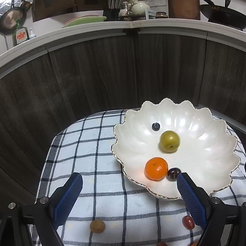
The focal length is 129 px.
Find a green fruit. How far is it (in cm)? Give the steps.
Location: (169, 141)
Edge pixels: (168, 153), (171, 130)
Apparent size = √((171 - 168)² + (153 - 130)²) = 23 px
Actual size ≈ 5.4 cm
Depth = focal length · actual size / apparent size = 129 · 5.4 / 23 = 30.3 cm
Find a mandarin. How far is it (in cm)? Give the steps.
Location: (156, 168)
Edge pixels: (155, 157), (157, 181)
Apparent size = √((157 - 155)² + (181 - 157)²) = 24 px
Actual size ≈ 4.7 cm
Depth = focal length · actual size / apparent size = 129 · 4.7 / 24 = 25.3 cm
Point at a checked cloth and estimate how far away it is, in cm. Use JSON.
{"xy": [89, 155], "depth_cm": 31.7}
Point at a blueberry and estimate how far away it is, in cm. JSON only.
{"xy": [156, 126], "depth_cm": 34.7}
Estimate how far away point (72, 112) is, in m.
0.520
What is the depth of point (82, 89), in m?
0.502
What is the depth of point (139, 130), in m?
0.339
